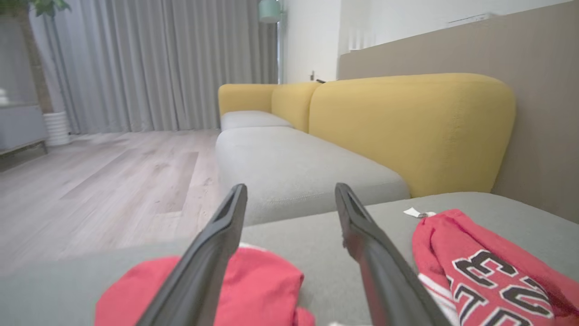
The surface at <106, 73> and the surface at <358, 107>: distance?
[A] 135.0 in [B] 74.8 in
[A]
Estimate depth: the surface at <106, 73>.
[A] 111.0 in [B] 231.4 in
[A]
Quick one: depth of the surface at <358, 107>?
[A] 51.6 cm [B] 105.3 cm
[B]
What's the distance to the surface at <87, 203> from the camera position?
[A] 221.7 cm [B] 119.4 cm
[B]
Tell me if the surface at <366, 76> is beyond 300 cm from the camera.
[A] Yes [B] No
[B]
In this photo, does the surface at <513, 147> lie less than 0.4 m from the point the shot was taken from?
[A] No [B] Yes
[A]
